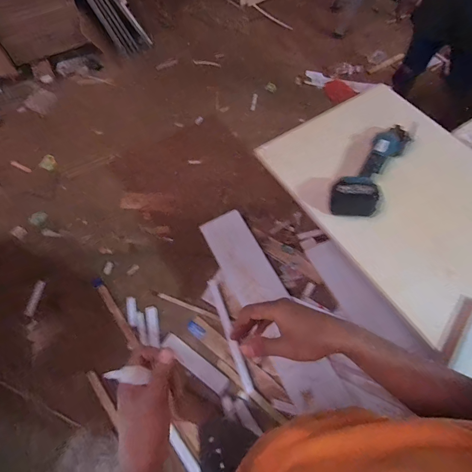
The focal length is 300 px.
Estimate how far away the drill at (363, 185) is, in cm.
79.2
